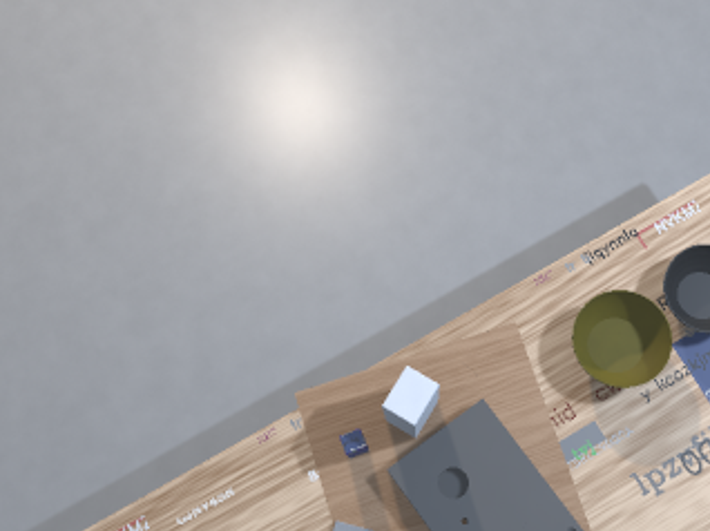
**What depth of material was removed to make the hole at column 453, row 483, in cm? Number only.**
1.0

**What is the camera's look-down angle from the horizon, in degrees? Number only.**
72

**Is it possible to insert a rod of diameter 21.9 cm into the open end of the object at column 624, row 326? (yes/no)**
No.

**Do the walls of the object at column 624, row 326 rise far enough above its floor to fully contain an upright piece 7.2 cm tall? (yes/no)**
No.

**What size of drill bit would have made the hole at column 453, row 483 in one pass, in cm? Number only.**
3.2

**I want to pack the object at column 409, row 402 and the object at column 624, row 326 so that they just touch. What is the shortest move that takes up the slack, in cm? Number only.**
15.0

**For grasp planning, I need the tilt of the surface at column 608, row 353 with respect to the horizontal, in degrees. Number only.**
1

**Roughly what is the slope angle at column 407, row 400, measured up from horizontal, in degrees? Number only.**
0

